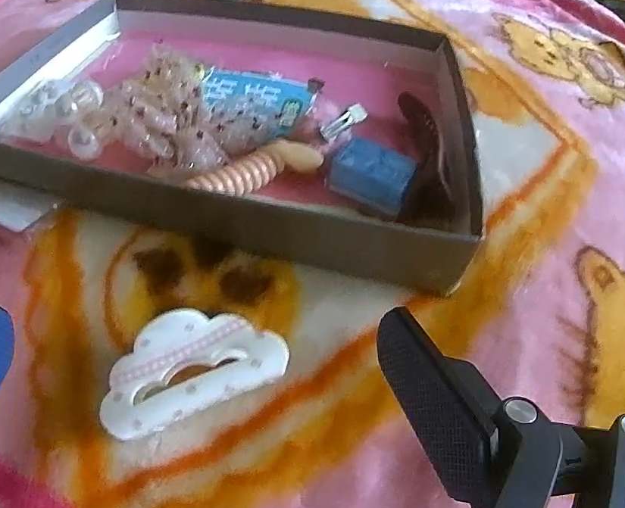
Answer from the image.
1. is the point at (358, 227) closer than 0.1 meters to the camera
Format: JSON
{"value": false}
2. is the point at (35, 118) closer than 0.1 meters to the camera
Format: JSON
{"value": false}
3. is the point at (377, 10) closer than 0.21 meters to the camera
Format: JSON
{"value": false}
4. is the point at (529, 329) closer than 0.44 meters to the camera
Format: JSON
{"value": true}
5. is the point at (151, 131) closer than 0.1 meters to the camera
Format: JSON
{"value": false}
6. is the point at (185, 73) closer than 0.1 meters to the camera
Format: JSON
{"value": false}
